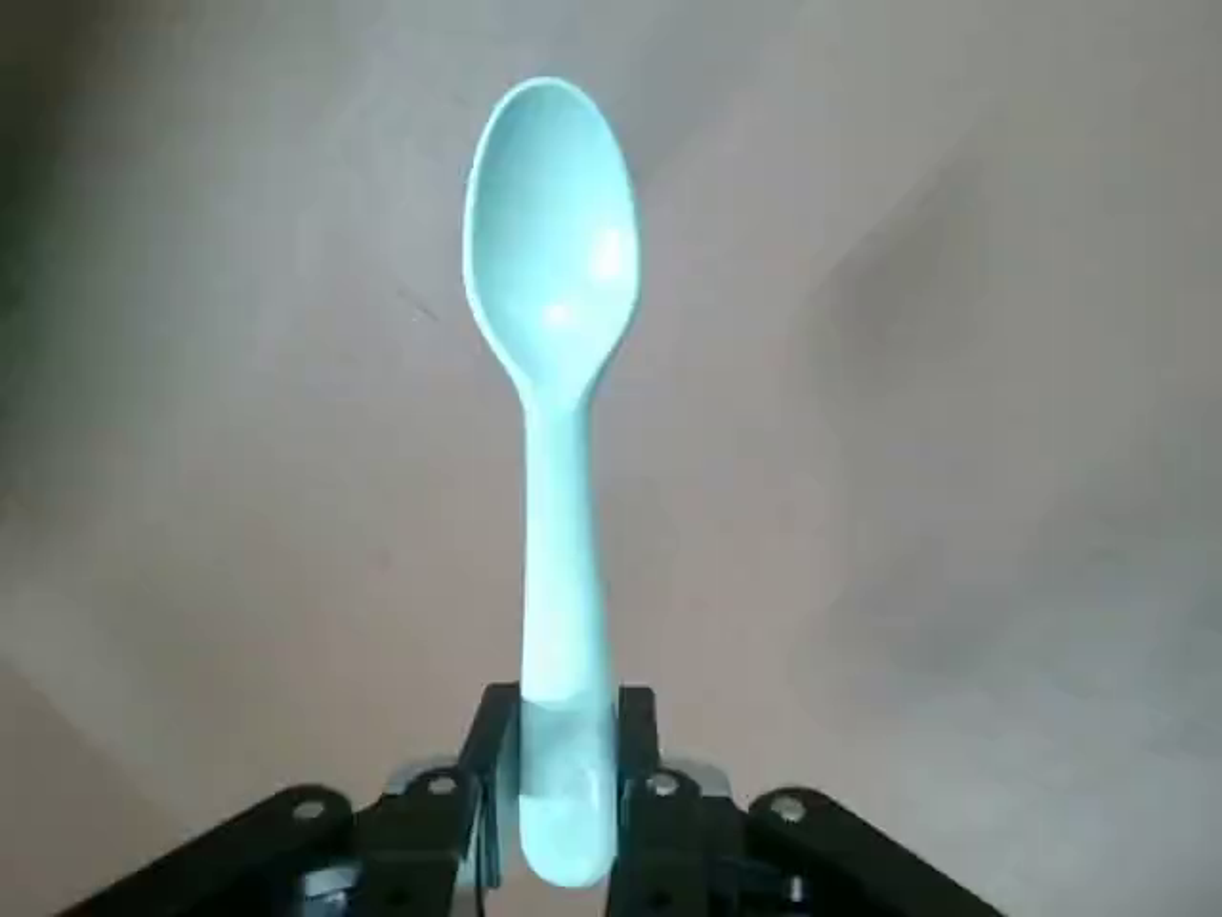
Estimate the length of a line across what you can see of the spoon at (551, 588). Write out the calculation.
Physical size ≈ 14.2 cm
Endpoints: (551, 79), (551, 881)
Apparent size = 881 - 79 = 802 px
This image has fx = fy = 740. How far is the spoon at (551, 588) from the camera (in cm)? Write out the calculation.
Distance = focal length × physical size / apparent size = 740 × 14.2 / 802 = 13.1 cm
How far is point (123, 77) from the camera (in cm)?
27.8
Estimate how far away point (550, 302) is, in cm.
13.5
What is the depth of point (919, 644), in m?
0.248
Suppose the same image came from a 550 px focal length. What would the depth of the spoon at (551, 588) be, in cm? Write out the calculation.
Distance = focal length × physical size / apparent size = 550 × 14.2 / 802 = 9.7 cm
